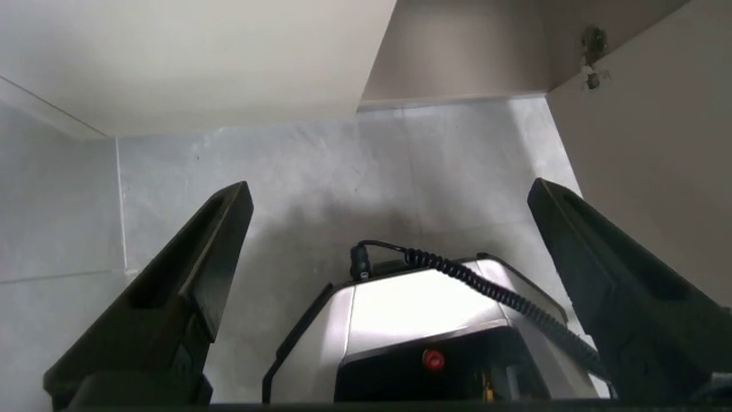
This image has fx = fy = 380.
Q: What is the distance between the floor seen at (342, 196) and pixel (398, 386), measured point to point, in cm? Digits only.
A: 38.0
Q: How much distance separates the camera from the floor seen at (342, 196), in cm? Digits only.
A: 75.0
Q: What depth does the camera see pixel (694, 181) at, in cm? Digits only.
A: 48.7
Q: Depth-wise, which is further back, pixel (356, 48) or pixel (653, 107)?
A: pixel (653, 107)
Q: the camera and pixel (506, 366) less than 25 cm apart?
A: No.
